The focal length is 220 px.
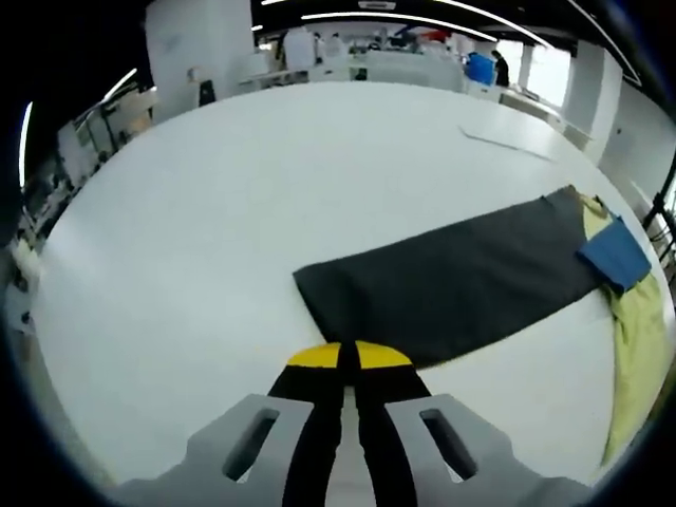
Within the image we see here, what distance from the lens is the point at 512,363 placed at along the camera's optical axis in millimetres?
106

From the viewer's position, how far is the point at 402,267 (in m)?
0.16

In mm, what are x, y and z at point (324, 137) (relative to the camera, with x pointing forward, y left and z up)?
(318, 34, 174)

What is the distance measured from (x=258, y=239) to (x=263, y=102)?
2.032ft

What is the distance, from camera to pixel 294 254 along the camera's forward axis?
0.17 meters

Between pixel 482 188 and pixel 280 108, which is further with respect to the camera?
pixel 280 108

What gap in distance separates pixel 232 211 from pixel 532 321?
29.4 cm

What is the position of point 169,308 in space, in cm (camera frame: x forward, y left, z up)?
(14.0, 14.9, -5.0)

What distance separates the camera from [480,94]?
62.19 inches

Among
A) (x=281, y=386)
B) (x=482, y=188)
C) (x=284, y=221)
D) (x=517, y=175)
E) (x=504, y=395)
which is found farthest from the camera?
(x=517, y=175)

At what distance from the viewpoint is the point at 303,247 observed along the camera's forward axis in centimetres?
17.6

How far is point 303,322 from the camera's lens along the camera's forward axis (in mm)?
137

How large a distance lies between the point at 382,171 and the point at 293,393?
0.24m

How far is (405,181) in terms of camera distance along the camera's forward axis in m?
0.23

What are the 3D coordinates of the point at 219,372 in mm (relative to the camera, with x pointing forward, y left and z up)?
(113, 83, -80)

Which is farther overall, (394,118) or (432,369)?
(394,118)

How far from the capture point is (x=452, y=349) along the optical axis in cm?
12.0

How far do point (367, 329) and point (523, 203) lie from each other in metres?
0.24

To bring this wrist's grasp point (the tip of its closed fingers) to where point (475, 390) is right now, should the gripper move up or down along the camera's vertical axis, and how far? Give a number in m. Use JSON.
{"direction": "down", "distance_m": 0.035}

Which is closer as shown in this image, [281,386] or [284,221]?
[281,386]

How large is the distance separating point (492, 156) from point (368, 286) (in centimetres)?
31.6

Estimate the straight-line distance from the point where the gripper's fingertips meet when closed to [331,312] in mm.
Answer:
19

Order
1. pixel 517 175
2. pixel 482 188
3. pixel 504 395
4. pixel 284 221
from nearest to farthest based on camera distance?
pixel 504 395
pixel 284 221
pixel 482 188
pixel 517 175

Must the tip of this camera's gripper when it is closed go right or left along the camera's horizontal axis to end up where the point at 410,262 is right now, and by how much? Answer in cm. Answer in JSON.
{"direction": "right", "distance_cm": 5.0}

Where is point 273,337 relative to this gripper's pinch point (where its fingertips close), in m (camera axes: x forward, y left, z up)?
(0.006, 0.045, -0.006)

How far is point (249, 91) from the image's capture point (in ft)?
6.00

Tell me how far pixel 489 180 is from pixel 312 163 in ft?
0.76
